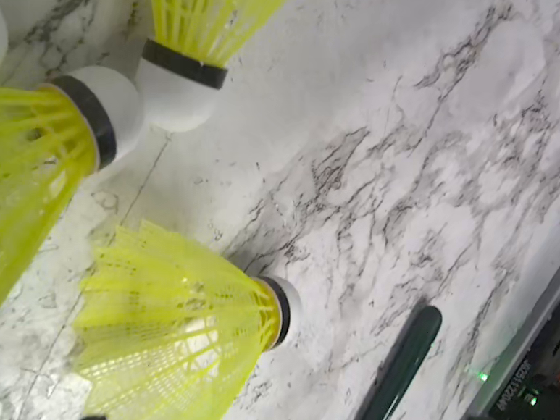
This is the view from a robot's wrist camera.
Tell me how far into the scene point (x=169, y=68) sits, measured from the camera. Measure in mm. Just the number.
136
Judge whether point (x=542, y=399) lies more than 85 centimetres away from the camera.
No.
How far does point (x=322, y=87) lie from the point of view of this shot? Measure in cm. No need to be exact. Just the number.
20
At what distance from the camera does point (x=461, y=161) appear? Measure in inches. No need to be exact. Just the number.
11
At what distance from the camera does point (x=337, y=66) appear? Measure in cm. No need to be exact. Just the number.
21
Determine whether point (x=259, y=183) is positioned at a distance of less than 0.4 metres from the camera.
Yes.
